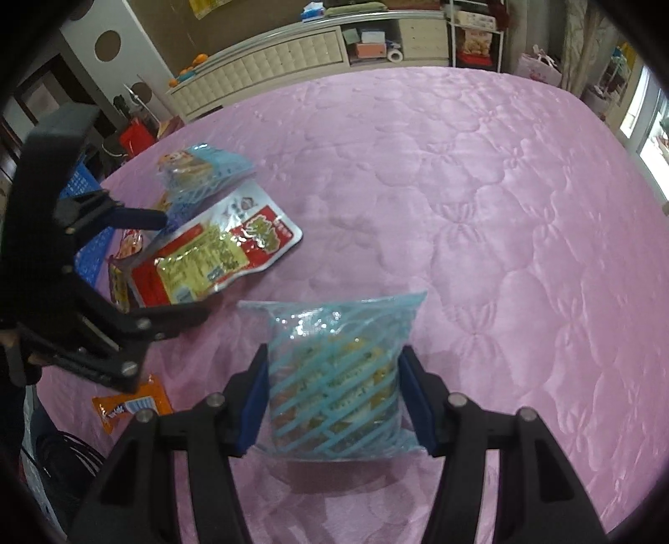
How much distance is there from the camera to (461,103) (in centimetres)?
21.1

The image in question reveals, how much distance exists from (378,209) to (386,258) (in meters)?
0.042

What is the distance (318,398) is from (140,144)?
6.934 feet

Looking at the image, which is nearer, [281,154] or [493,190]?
[493,190]

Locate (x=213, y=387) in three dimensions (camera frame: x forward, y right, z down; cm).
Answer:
(15.7, -8.8, 7.2)

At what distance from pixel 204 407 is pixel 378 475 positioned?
0.107 m

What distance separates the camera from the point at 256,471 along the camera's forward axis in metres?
0.129

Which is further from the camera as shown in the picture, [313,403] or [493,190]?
[493,190]

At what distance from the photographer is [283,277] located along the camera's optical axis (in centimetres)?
17.6

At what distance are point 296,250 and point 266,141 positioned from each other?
0.160 m

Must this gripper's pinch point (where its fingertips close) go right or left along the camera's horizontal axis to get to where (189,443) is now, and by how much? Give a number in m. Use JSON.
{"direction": "left", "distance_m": 0.044}

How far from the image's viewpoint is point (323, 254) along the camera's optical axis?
0.579 ft

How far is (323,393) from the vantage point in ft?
0.343

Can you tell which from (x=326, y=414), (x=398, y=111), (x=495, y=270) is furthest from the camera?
(x=398, y=111)

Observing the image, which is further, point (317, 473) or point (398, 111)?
point (398, 111)

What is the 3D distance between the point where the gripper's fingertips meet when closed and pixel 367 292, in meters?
0.047

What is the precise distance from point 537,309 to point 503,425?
0.324 ft

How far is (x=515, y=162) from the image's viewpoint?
17.0 cm

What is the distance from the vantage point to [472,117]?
201 millimetres

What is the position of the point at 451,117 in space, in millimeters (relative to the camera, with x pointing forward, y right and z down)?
(205, 121, -179)

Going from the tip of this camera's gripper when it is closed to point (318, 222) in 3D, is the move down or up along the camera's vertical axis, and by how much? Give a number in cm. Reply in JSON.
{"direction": "up", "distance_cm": 8.5}

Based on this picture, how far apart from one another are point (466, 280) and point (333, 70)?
4.782 feet

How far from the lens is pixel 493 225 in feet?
0.510

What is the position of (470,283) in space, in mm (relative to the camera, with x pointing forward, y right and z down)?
(144, 83, -2)

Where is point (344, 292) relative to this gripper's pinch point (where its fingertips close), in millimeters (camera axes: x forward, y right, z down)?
(32, 3, -33)

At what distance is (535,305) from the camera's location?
0.416 feet

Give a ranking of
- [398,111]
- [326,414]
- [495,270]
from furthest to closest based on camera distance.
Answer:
[398,111], [495,270], [326,414]
